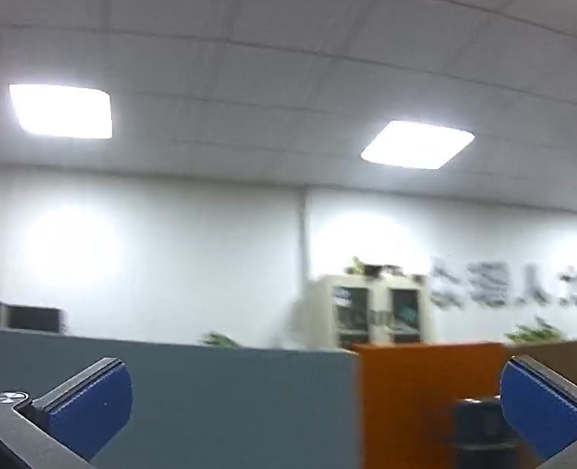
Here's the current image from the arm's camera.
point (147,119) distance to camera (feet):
11
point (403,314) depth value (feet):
13
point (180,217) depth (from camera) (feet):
14
